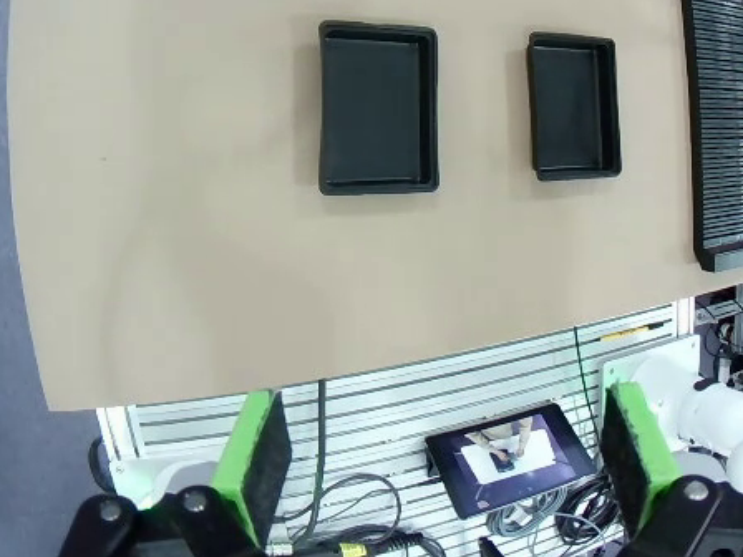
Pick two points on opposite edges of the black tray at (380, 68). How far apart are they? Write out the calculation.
True span ≈ 13.0 cm
Edge pixels: (322, 108), (435, 108)
Span in pixels = 435 − 322 = 113 px
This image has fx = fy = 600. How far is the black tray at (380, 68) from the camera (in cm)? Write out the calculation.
Distance from the camera = focal length × true span / span in pixels = 600 × 13.0 / 113 = 69.0 cm
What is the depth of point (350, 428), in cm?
84.5
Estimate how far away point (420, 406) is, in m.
0.887
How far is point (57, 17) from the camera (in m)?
0.521
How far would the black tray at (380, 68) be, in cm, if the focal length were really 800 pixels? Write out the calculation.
Distance from the camera = focal length × true span / span in pixels = 800 × 13.0 / 113 = 92.0 cm
